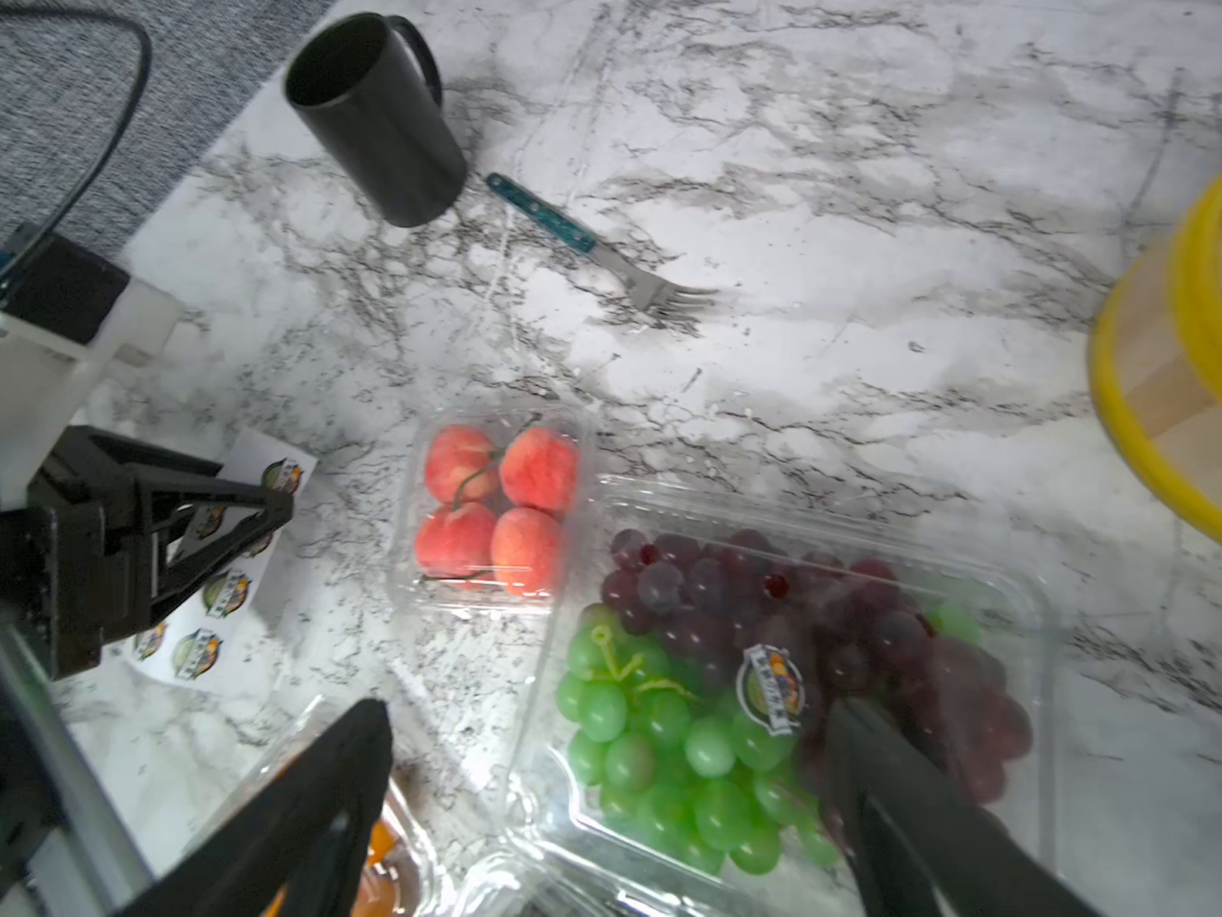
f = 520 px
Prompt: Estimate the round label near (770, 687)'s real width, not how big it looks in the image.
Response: 2.2 centimeters

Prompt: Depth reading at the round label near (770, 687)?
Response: 17.0 centimeters

